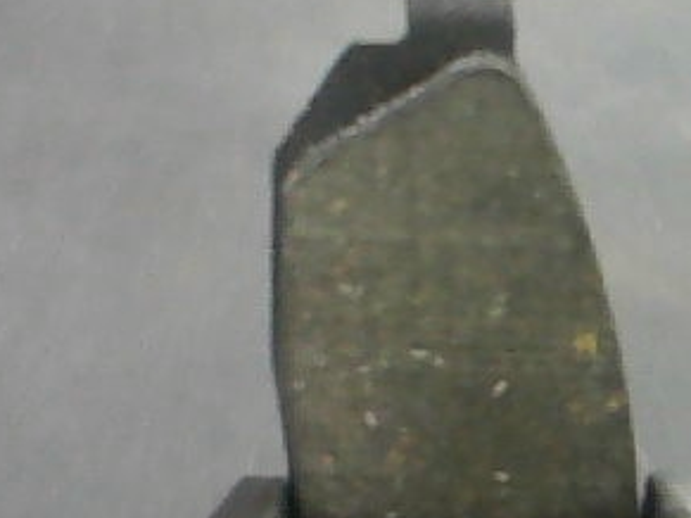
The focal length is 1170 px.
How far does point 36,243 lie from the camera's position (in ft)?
1.568

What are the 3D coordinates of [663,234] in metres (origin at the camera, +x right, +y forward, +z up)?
(0.135, 0.488, 0.011)

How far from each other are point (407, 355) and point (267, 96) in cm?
44.8

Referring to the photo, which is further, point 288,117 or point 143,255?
point 288,117

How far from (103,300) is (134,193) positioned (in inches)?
2.40

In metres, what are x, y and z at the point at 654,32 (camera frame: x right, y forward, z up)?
(0.164, 0.611, 0.121)

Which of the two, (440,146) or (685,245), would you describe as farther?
(685,245)

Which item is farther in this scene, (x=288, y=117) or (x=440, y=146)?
(x=288, y=117)

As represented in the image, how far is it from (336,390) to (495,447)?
1.7 cm

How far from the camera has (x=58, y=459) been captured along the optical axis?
1.325 ft

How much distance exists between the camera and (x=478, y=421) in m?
0.115

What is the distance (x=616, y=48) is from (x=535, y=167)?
1.677ft

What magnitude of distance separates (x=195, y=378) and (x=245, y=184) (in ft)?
0.355

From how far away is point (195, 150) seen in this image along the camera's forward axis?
1.710 feet

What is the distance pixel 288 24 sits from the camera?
59.8 centimetres

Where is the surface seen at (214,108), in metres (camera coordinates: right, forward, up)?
(-0.059, 0.544, 0.069)

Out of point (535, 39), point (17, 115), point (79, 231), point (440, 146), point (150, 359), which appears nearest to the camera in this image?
point (440, 146)

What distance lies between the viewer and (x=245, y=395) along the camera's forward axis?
42.3 cm

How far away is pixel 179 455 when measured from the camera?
405 millimetres

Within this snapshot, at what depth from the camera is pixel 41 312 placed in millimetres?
451

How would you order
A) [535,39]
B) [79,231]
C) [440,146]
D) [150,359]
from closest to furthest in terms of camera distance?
[440,146], [150,359], [79,231], [535,39]

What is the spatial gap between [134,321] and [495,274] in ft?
1.144

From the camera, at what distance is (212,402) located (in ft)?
1.380
